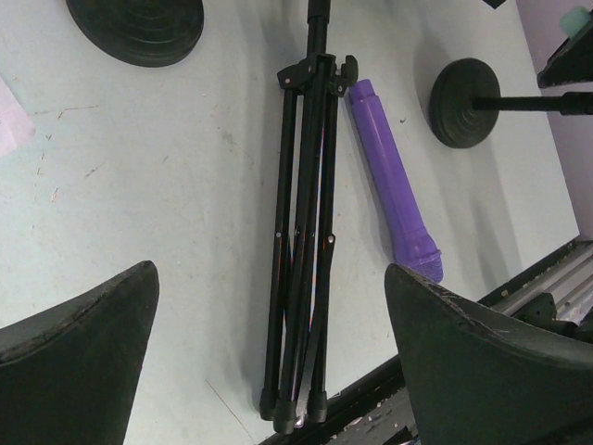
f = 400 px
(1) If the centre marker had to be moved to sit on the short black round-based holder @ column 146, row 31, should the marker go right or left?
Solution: left
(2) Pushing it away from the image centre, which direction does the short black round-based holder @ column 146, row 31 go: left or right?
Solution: left
